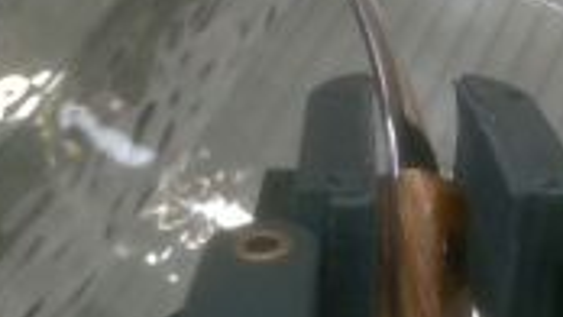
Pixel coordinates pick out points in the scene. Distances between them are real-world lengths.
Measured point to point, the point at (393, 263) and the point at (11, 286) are 11.7 cm apart.
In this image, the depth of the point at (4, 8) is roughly 16.9 cm.
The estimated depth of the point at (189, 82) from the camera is 20.6 cm.
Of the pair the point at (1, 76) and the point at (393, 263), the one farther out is the point at (1, 76).
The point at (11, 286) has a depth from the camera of 17.2 cm.
